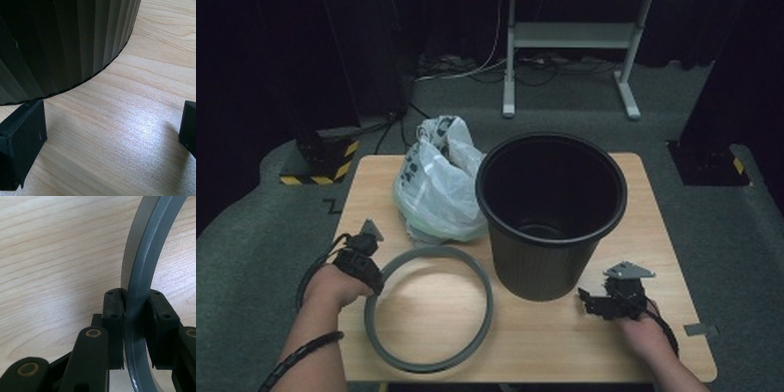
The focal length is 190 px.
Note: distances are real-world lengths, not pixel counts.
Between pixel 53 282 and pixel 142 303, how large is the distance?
0.07m

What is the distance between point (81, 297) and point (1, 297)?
56 mm

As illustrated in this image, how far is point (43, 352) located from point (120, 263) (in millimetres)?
94

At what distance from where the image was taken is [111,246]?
0.13 meters

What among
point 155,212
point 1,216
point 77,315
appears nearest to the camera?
point 155,212

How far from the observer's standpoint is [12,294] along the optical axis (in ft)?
0.45

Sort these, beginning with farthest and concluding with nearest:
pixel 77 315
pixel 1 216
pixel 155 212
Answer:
pixel 77 315, pixel 1 216, pixel 155 212

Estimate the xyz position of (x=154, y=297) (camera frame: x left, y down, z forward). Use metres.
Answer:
(-0.028, 0.002, 0.089)

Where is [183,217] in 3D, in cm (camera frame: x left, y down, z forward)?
(-6.1, -5.4, 12.7)

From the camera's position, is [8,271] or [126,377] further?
[126,377]

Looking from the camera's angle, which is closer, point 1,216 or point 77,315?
point 1,216

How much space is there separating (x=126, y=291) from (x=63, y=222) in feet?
0.23

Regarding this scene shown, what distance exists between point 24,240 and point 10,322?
61 mm

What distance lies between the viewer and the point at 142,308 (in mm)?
89

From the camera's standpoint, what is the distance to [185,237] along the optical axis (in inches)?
5.15

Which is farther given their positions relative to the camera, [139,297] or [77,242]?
[77,242]

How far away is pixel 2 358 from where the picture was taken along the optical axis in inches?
6.02

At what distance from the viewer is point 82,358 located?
6.1cm

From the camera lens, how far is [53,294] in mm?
139

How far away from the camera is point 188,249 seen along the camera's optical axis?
0.13 meters

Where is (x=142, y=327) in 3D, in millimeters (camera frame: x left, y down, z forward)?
(-22, 16, 91)

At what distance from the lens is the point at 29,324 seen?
145 millimetres

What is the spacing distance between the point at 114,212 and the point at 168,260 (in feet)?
0.17
